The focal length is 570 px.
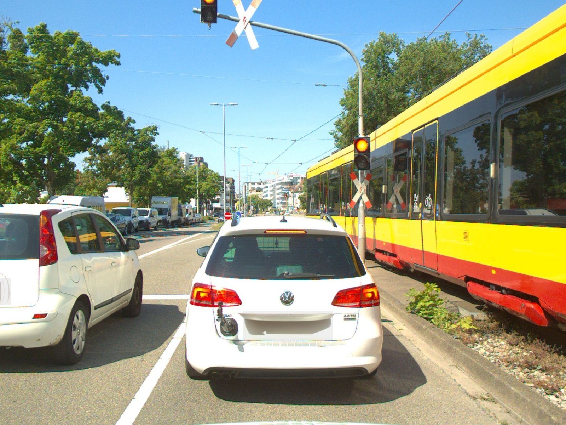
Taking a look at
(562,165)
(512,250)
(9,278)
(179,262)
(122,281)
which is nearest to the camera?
(9,278)

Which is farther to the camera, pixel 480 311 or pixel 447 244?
pixel 447 244

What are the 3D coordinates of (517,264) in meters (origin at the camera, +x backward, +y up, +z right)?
(-6.63, -0.56, 2.70)

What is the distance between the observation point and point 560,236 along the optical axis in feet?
19.2

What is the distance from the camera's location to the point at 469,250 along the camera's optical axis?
8059 millimetres

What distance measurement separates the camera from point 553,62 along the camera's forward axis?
5.96 metres

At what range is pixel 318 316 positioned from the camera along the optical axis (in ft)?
14.7

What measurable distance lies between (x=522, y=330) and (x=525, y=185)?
5.87 ft

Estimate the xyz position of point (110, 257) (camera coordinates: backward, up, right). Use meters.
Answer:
(-6.82, -0.51, -2.07)

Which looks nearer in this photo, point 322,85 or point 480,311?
point 480,311

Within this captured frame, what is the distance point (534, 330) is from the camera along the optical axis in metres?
6.75

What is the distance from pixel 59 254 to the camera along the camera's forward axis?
17.8ft

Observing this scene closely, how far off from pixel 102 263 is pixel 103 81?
100 feet

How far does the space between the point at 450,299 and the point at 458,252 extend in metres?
0.75

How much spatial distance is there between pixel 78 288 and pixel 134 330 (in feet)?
6.21

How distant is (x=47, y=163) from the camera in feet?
118

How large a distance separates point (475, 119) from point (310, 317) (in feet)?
15.3

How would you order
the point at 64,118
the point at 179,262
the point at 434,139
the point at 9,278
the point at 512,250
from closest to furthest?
the point at 9,278 → the point at 512,250 → the point at 434,139 → the point at 179,262 → the point at 64,118

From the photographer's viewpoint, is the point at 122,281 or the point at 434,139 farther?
the point at 434,139

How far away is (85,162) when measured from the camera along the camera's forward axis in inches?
1784

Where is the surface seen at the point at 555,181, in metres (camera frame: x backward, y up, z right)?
(-5.87, 0.30, 2.78)

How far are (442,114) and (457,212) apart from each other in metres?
1.64

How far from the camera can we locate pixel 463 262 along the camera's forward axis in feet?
27.0
